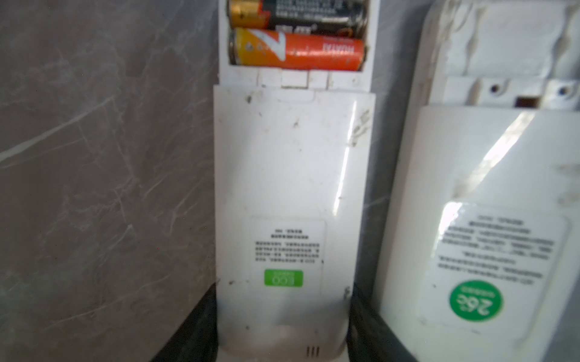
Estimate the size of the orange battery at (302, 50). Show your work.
True size ≈ 4.5 cm
Edge pixels: (230, 45), (364, 56)
Size in pixels = √((364 - 230)² + (56 - 45)²) = 134 px
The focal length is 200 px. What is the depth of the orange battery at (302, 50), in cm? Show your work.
Depth = focal length × true size / size in pixels = 200 × 4.5 / 134 = 6.7 cm
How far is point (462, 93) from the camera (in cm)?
6.1
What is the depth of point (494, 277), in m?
0.07
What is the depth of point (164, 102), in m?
0.10
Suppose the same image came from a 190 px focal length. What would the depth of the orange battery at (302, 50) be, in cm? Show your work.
Depth = focal length × true size / size in pixels = 190 × 4.5 / 134 = 6.4 cm
